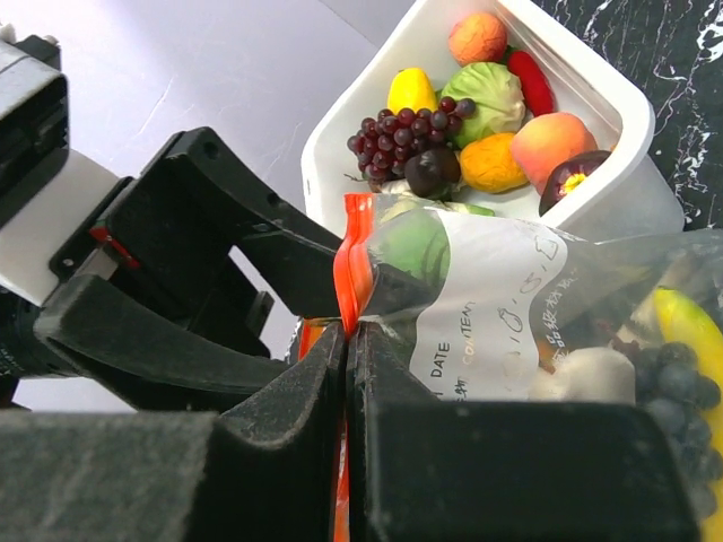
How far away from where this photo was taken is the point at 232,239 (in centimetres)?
21.3

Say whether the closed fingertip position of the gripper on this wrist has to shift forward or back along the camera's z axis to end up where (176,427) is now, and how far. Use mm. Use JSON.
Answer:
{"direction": "back", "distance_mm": 116}

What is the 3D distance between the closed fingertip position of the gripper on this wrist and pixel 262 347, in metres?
0.089

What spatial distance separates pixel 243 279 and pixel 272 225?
1.67 inches

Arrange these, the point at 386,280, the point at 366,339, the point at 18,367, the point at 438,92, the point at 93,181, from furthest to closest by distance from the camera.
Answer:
the point at 438,92, the point at 18,367, the point at 93,181, the point at 386,280, the point at 366,339

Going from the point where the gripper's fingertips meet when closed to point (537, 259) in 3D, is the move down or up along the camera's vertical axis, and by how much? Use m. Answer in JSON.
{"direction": "up", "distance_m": 0.023}

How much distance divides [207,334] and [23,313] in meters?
0.077

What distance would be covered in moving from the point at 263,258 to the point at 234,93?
66.7 centimetres

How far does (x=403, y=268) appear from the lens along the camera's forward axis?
157 mm

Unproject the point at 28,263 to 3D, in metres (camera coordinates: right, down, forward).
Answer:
(-0.107, -0.002, 0.160)

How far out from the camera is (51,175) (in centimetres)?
16.6

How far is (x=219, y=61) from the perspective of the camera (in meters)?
0.783

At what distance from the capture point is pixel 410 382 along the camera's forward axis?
3.70 inches

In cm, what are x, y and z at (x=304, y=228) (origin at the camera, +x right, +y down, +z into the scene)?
(-2.4, -1.8, 20.8)

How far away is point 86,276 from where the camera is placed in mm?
149

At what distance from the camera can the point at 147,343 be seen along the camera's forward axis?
0.498 feet

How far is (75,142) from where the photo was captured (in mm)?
683

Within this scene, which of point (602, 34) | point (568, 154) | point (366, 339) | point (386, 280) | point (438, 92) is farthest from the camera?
point (438, 92)

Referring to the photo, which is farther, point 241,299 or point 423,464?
point 241,299

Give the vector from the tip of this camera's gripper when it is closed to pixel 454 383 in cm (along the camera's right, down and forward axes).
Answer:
(3.3, 1.7, 0.5)

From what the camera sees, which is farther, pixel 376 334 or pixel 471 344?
pixel 471 344

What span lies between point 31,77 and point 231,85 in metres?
0.709

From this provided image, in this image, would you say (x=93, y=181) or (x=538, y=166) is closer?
(x=93, y=181)

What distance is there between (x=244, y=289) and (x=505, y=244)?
0.123 metres

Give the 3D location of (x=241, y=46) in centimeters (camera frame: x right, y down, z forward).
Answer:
(-19.5, -36.4, 80.1)

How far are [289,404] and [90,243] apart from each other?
125mm

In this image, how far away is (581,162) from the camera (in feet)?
1.096
